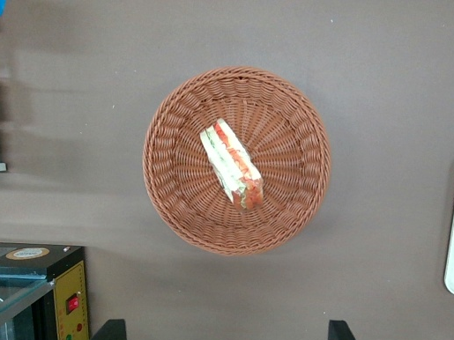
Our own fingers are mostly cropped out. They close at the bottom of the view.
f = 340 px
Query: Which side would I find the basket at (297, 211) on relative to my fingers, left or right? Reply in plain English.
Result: Horizontally, the basket at (297, 211) is offset from the gripper to the right.
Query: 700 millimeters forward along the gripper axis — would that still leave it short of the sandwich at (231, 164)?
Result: no
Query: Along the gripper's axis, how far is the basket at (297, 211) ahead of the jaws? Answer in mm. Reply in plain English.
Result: The approach depth from the fingertips to the basket at (297, 211) is about 407 millimeters.
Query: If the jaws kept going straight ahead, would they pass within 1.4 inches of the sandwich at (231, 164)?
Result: no
